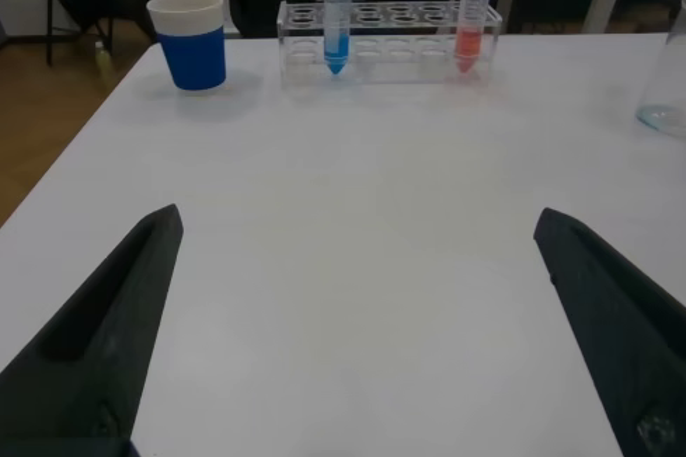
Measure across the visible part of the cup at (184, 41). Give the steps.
Actual span ≈ 6.4 cm
Edges: (159, 42), (223, 40)
Span in pixels = √((223 − 159)² + (42 − 40)²) = 64 px
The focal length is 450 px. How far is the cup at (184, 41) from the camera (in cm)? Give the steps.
Depth = focal length × actual span ÷ span in pixels = 450 × 6.4 ÷ 64 = 45.0 cm
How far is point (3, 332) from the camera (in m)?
0.270
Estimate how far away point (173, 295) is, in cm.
29.1
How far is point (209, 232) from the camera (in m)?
0.335
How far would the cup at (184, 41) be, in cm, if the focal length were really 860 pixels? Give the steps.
Depth = focal length × actual span ÷ span in pixels = 860 × 6.4 ÷ 64 = 86.0 cm
